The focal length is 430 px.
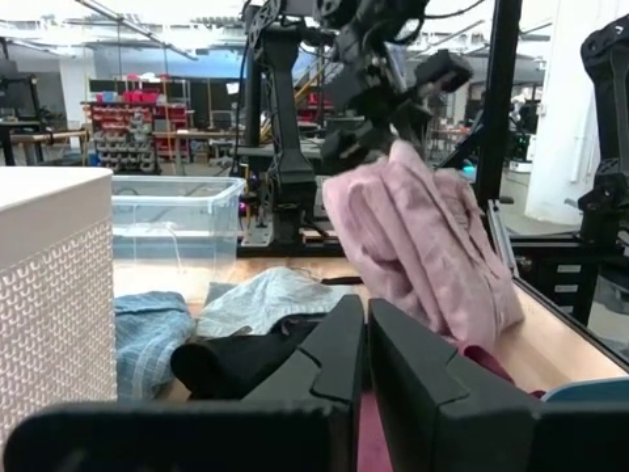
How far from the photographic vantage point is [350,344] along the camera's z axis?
7.7cm

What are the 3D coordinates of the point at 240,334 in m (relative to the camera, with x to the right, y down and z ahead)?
(-0.077, 0.103, 0.442)

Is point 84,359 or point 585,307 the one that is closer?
point 84,359

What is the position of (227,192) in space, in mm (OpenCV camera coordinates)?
(-125, -63, 616)

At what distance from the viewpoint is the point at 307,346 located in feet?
0.250

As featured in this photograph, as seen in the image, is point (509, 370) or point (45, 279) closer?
point (45, 279)

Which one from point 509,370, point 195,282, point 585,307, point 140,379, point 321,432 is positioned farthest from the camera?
point 585,307

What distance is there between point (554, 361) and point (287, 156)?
1.628 ft

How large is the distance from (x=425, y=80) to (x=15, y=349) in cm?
42.8

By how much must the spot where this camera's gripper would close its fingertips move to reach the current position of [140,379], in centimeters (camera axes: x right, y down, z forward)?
(-16.2, 10.3, 25.7)

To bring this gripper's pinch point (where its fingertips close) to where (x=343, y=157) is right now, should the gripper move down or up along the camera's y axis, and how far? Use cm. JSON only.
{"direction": "up", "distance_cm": 11.7}

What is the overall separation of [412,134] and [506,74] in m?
0.421

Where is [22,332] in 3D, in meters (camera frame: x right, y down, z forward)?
(-0.115, 0.038, 0.169)

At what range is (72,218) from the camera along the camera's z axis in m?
0.201

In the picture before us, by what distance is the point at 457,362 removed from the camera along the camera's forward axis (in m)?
0.069

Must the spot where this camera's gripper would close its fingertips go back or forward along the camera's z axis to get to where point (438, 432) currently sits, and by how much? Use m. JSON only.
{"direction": "back", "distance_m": 0.050}

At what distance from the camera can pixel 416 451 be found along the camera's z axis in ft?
0.226

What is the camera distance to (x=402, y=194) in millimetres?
434

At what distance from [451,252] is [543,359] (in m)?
0.192

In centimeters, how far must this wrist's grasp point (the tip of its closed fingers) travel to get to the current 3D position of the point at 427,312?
36.2

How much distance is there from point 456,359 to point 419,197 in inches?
14.90

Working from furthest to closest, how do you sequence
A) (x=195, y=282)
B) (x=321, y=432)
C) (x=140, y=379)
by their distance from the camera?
(x=195, y=282), (x=140, y=379), (x=321, y=432)

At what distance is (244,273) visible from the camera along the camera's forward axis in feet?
2.336

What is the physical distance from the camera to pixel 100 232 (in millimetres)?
233

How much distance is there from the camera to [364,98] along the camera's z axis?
1.475 feet

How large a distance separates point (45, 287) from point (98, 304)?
5.5 cm
